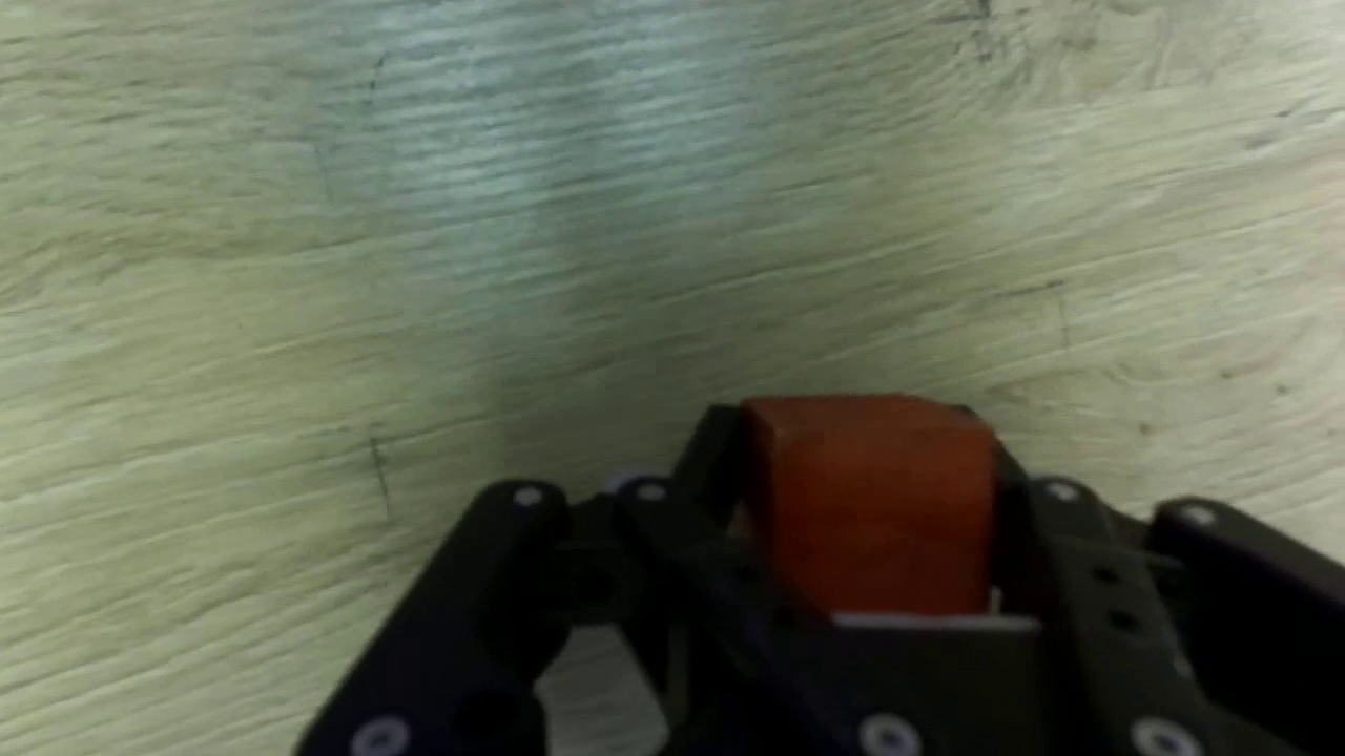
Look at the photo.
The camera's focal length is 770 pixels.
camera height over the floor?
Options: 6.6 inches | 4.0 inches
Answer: 6.6 inches
